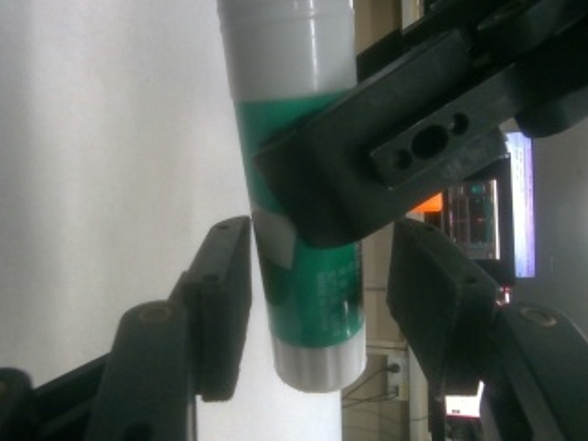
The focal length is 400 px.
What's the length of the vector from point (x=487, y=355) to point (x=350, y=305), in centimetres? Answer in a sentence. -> The vector from point (x=487, y=355) to point (x=350, y=305) has a length of 3.2 cm.
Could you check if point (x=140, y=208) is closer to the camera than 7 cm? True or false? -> false
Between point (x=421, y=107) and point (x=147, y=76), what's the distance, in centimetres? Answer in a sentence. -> The estimated distance from point (x=147, y=76) to point (x=421, y=107) is 13.3 cm.
